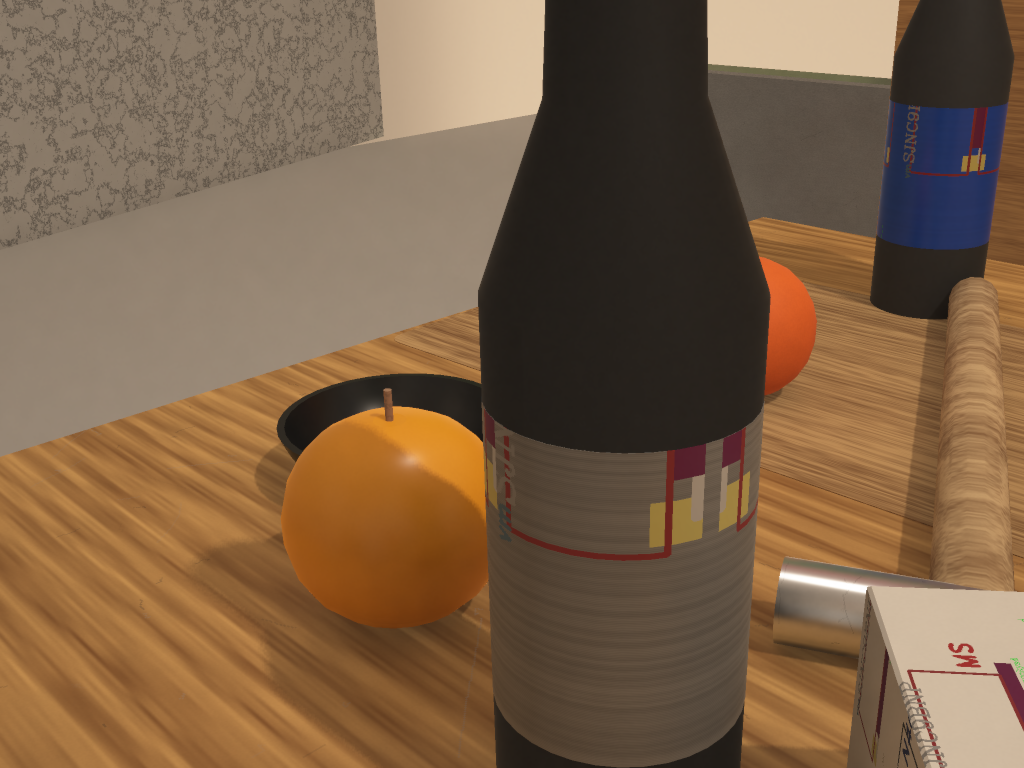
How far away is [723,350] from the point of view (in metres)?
0.210

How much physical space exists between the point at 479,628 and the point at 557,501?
15.0 centimetres

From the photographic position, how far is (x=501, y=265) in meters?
0.219

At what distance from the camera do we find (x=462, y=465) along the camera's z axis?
33.8 centimetres

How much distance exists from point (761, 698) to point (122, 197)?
4.440 meters

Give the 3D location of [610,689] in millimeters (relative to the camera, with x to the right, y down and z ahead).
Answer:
(21, 64, 233)

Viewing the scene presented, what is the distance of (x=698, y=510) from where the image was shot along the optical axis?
22.0 cm

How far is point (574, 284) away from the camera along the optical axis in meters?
0.205

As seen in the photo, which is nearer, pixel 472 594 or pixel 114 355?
pixel 472 594

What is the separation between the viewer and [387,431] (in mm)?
341

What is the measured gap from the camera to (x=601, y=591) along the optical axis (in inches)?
8.84

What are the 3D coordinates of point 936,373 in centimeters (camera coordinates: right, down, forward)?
(20.8, -0.5, 54.7)

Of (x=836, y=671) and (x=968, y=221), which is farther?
(x=968, y=221)

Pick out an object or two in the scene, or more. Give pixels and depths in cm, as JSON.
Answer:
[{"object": "hammer", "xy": [962, 496], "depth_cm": 38.0}]

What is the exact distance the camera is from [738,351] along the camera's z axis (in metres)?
0.213

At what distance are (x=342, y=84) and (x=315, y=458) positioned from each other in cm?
543.7

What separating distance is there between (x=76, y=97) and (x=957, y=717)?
440.1 cm

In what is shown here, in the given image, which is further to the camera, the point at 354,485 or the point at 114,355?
the point at 114,355
